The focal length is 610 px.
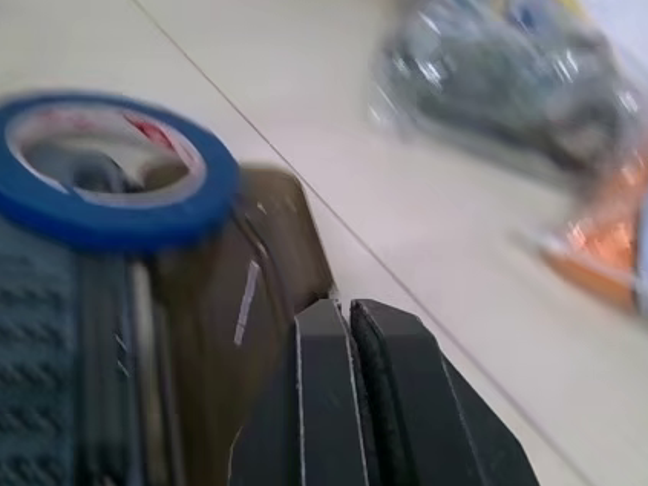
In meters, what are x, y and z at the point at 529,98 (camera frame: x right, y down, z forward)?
(0.142, -0.100, 0.446)

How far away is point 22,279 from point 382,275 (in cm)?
18.7

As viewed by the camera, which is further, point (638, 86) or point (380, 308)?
point (638, 86)

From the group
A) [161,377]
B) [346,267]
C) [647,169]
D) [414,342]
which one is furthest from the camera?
[647,169]

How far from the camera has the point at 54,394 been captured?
191 millimetres

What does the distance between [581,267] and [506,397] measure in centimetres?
11.3

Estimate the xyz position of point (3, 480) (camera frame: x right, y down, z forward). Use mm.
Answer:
(-95, 71, 166)

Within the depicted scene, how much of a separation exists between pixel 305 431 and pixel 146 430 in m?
0.155

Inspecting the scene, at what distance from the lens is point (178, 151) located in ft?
0.914

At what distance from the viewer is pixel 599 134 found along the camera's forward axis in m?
0.454

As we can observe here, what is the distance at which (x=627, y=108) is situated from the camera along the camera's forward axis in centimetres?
46.2

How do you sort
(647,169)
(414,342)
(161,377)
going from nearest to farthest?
1. (414,342)
2. (161,377)
3. (647,169)

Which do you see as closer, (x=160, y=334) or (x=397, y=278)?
(x=160, y=334)

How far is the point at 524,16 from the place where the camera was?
455mm

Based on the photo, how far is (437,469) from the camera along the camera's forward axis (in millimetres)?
59

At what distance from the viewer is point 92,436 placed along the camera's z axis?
0.187 m

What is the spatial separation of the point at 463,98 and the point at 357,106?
0.077 meters

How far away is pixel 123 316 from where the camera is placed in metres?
0.224

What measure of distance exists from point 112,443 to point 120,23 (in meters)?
0.330

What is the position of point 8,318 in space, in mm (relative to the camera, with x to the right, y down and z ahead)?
(-112, 26, 203)

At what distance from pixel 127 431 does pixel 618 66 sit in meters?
0.424

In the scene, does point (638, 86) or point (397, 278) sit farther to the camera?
point (638, 86)

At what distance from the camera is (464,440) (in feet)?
0.206
